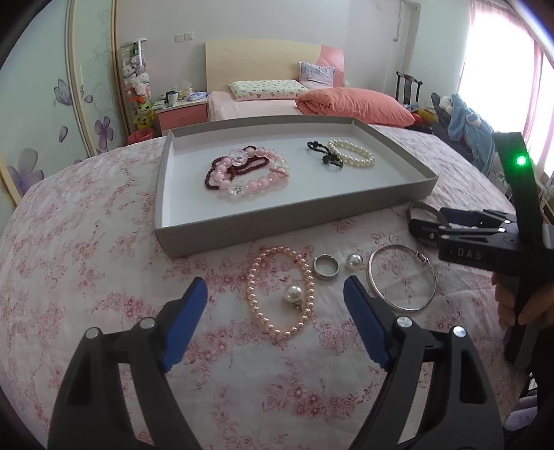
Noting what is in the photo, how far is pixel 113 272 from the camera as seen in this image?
0.140m

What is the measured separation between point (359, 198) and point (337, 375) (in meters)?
0.146

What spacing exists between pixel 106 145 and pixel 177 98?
737 mm

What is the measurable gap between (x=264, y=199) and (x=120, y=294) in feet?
0.529

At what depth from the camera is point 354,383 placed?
0.329 ft

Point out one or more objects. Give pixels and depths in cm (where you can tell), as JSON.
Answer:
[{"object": "pink nightstand", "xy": [182, 116], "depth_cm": 154.1}, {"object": "thin silver bangle", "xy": [405, 308]}, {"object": "silver ring", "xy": [324, 266]}, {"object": "pink pearl bracelet", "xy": [251, 294]}, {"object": "pearl earring", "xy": [292, 294], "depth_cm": 13.6}, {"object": "salmon duvet", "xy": [357, 104], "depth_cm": 103.6}]

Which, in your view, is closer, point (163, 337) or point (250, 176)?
point (163, 337)

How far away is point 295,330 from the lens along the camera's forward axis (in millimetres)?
126

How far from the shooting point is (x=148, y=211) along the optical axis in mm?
193

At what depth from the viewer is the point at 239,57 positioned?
5.032 ft

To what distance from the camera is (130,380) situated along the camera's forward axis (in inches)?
3.39

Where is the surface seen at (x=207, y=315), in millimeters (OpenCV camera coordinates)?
(-46, 60, 129)

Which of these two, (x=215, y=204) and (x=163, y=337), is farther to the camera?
(x=215, y=204)

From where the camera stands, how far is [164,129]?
61.37 inches

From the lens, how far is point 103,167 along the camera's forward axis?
25.8cm

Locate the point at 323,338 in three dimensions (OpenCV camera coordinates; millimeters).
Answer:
(31, 73, 123)

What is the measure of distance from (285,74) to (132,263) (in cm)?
228.0
